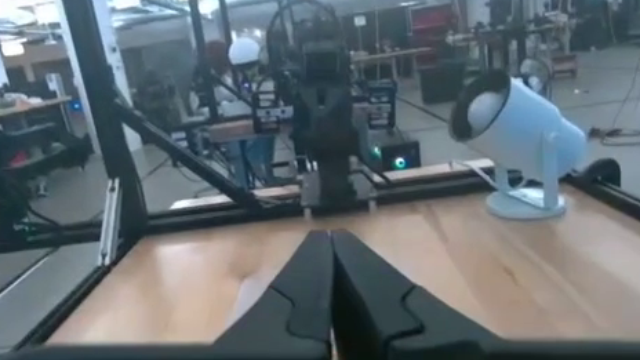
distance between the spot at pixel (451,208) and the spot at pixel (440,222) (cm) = 6.0
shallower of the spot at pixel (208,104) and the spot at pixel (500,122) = spot at pixel (500,122)
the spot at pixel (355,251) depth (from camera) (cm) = 9.1
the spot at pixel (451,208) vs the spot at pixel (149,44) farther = spot at pixel (149,44)
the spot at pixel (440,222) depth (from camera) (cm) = 66.6
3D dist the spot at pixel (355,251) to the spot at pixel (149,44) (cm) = 422.8
